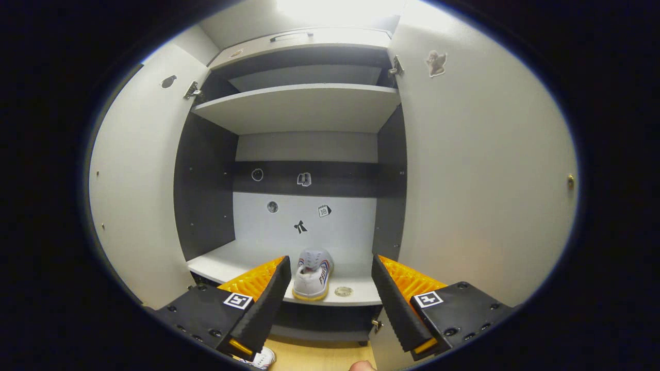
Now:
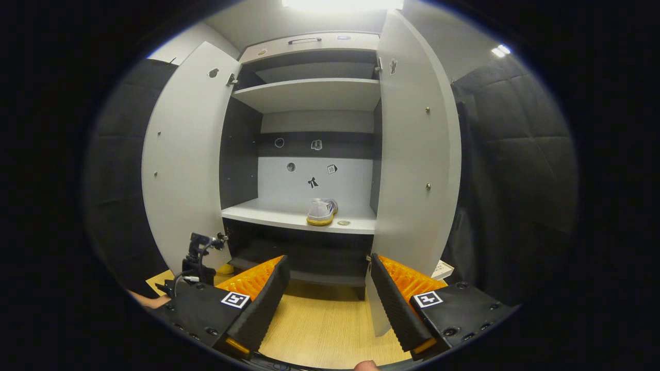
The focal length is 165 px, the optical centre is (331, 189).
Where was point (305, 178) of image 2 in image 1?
[291, 221]
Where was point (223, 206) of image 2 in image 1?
[187, 256]
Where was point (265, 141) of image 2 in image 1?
[240, 172]
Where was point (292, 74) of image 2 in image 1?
[275, 84]
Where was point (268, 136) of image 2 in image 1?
[244, 166]
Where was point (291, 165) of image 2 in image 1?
[272, 204]
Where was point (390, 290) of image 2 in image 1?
on the gripper
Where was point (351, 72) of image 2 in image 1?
[351, 82]
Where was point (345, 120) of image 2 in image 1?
[342, 145]
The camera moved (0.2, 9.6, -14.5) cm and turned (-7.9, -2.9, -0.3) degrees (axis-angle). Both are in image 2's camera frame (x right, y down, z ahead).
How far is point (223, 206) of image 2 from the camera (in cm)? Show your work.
Same point in image 1: (187, 256)
Lens distortion: too large to triangulate
Depth ≈ 44.7 cm
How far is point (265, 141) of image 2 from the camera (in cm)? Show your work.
Same point in image 1: (240, 172)
Lens distortion: too large to triangulate
Depth ≈ 64.0 cm
